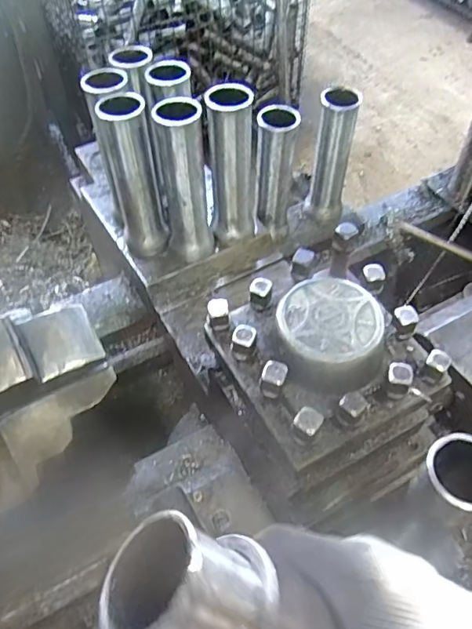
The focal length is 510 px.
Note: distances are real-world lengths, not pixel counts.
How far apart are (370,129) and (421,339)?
199.2 centimetres

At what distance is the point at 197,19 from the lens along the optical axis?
6.093 feet

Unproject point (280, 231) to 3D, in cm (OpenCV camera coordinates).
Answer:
(6.4, -12.0, 73.5)

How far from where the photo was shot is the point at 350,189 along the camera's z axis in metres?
2.187

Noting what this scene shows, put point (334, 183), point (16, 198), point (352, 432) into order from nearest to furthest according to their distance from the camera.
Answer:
point (352, 432) < point (334, 183) < point (16, 198)

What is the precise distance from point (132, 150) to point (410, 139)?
2.032m

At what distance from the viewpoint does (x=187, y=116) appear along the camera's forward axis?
527mm

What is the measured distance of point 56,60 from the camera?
2.019 meters

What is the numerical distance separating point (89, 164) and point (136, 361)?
328 millimetres

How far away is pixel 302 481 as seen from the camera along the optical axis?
42.7 centimetres

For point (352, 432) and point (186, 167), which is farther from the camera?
point (186, 167)

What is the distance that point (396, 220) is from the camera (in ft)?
2.524

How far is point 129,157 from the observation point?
0.558 m

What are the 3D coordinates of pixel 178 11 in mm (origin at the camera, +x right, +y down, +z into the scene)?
(-209, -1097, 1829)

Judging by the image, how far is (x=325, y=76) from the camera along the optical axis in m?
2.635

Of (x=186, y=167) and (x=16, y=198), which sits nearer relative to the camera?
(x=186, y=167)

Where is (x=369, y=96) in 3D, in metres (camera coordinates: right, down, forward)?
(0.626, -1.018, 2.366)

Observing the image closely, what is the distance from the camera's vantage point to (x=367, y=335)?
1.245 feet

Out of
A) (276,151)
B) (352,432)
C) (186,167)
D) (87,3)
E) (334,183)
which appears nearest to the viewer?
(352,432)

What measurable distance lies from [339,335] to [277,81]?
6.730ft

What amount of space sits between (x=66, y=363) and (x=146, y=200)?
9.89 inches

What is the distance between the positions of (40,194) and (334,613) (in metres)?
2.122

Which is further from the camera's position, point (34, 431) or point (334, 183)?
point (334, 183)
